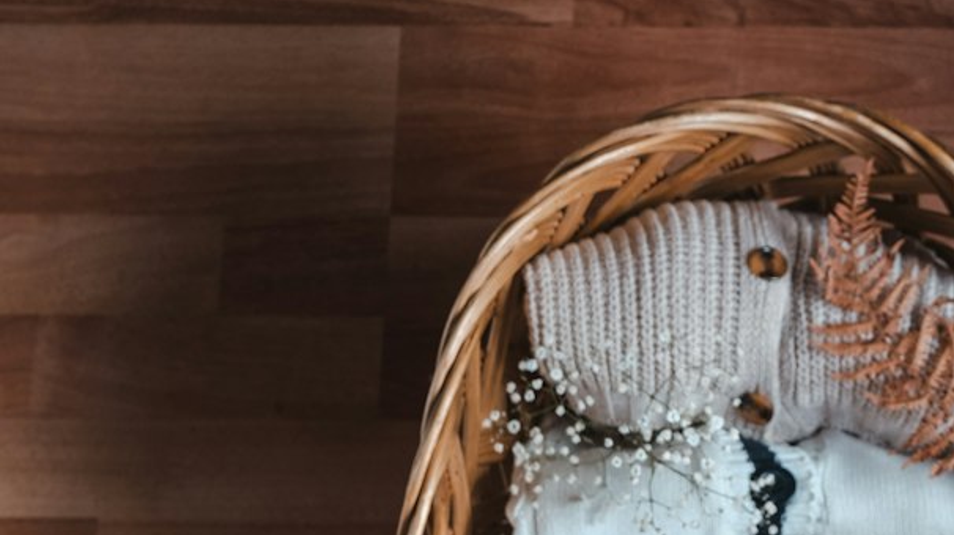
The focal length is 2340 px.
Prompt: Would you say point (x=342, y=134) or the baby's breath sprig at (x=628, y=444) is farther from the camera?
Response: Point (x=342, y=134)

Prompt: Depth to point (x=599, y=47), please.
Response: 1.32 meters

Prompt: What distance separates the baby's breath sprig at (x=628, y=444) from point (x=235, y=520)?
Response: 0.32 meters

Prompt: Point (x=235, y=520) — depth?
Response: 1.29 meters

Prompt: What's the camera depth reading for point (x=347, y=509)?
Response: 1.29 meters

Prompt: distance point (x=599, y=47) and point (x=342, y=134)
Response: 0.15 meters

